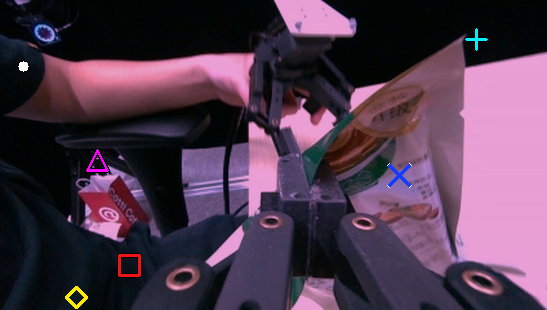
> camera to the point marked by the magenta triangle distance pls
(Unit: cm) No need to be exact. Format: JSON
{"answer_cm": 106}
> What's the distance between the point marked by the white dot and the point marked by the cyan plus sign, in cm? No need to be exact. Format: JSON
{"answer_cm": 117}
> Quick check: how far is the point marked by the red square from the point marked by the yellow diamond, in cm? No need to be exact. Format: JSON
{"answer_cm": 10}
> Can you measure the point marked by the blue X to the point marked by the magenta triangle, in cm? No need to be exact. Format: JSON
{"answer_cm": 117}
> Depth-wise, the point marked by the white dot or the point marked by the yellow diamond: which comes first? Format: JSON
{"answer": "point marked by the yellow diamond"}
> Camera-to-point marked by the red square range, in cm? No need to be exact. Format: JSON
{"answer_cm": 34}
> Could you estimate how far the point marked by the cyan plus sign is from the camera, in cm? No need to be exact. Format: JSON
{"answer_cm": 92}
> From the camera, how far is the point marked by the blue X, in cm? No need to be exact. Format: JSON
{"answer_cm": 15}
